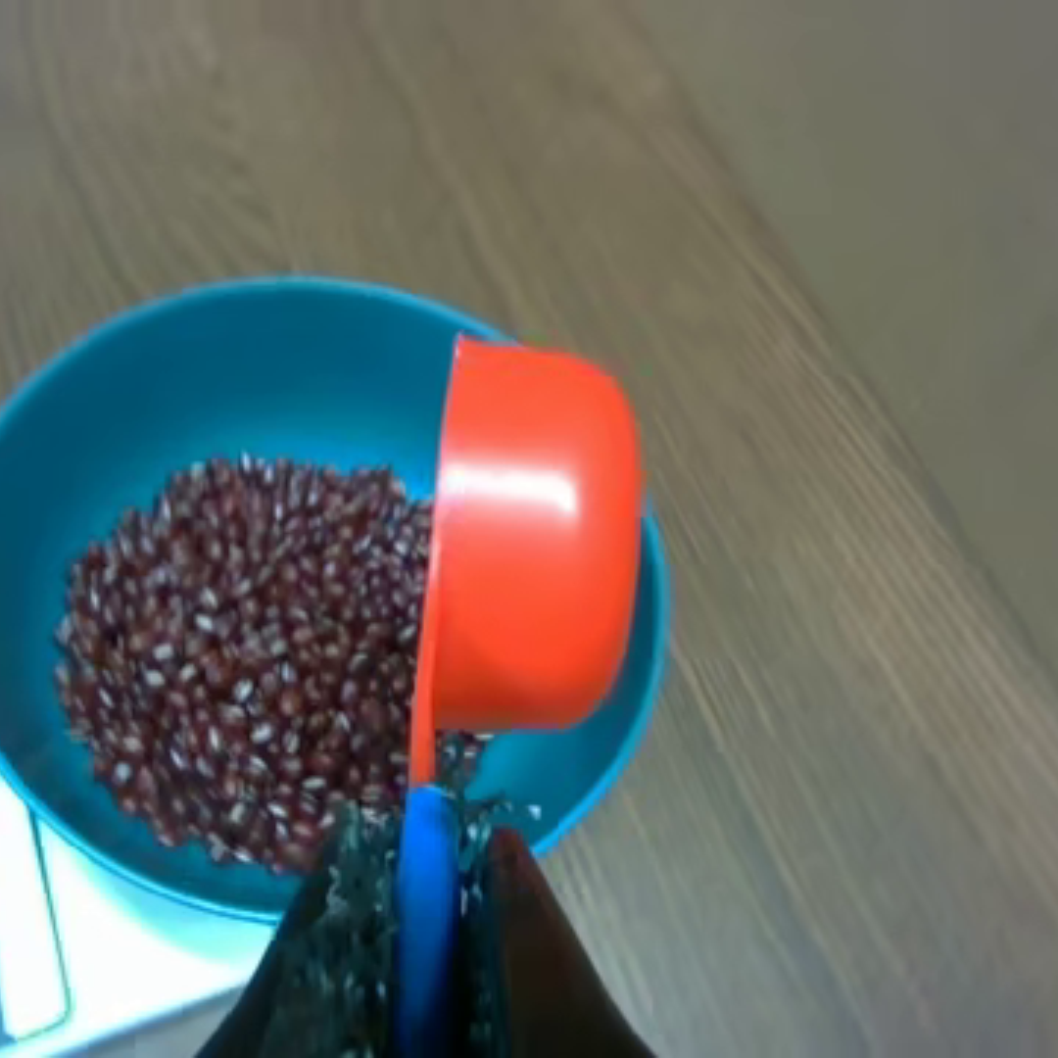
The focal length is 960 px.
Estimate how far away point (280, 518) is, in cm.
28.3
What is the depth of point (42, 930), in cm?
24.2
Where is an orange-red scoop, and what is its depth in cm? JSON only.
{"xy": [533, 568], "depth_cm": 12.7}
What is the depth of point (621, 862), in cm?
30.7
